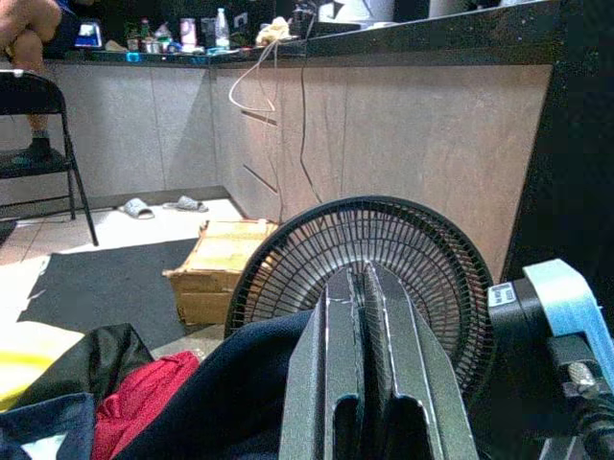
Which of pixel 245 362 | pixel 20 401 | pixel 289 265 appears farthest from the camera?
pixel 289 265

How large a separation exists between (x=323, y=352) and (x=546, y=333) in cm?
19.7

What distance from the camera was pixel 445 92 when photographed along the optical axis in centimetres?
62.7

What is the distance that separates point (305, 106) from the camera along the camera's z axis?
111.8 cm

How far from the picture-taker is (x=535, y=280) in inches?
8.84

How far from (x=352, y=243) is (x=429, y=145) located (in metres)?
0.305

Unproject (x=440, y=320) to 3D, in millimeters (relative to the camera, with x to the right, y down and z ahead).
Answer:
(170, 120, 513)

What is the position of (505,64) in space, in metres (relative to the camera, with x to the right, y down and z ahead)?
(0.257, -0.218, 0.519)

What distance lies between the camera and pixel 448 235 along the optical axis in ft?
1.612

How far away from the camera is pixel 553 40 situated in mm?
449

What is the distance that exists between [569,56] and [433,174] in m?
0.275

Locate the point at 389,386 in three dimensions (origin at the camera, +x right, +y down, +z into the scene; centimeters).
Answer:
(1.2, 2.4, 6.0)

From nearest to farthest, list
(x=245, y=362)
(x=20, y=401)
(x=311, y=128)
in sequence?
(x=245, y=362), (x=20, y=401), (x=311, y=128)

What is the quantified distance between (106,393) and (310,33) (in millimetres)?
975

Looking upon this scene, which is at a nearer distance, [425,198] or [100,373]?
[100,373]

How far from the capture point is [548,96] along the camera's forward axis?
462 mm

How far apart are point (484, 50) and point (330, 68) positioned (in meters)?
0.483

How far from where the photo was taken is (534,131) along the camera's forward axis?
1.629 feet

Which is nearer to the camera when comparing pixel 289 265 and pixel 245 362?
pixel 245 362

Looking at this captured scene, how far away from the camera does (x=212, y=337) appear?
1.163m

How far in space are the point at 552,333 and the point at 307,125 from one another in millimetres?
995

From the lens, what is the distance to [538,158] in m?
0.479

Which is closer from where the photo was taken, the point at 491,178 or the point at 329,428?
the point at 329,428
